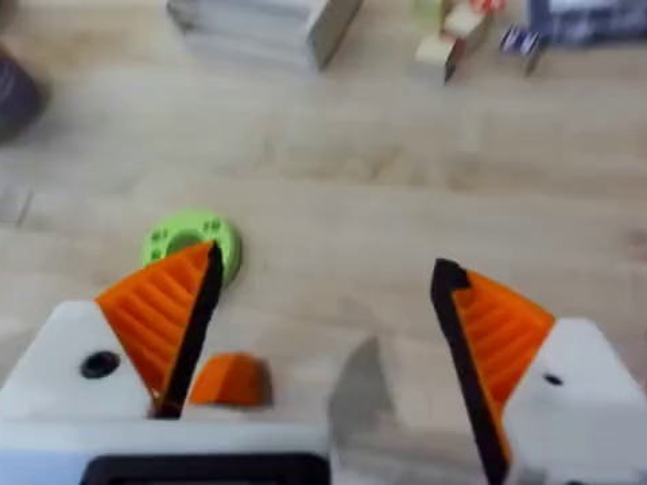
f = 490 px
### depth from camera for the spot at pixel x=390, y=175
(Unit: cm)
45.0 centimeters

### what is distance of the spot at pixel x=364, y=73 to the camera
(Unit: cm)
50.1 centimeters

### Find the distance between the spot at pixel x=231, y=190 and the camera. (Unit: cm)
47.7 centimeters

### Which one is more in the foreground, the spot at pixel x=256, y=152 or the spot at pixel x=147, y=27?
the spot at pixel x=256, y=152

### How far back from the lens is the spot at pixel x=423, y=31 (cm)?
50.8 centimeters

